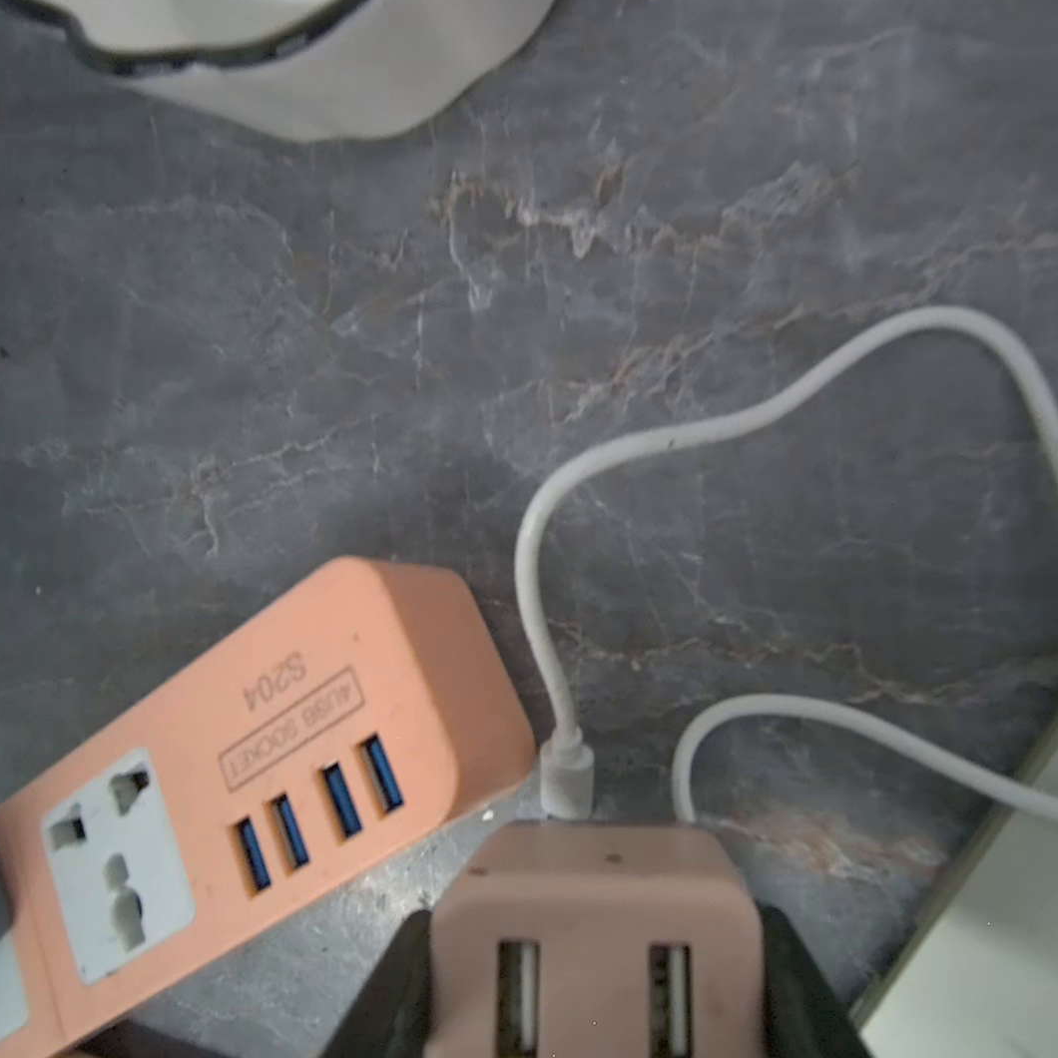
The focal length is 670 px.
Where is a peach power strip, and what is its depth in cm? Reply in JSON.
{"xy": [342, 727], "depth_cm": 12.0}
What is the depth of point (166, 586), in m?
0.17
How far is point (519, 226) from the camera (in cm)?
14.4
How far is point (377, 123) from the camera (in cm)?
14.1
